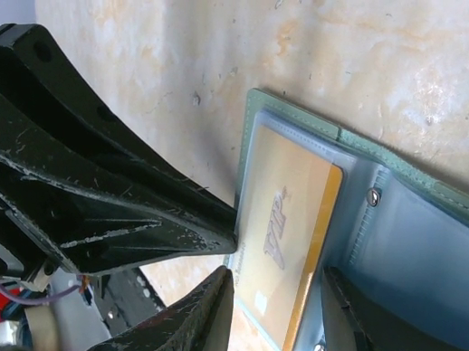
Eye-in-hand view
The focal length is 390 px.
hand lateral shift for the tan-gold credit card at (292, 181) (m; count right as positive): +0.005
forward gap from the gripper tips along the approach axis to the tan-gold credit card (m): 0.028
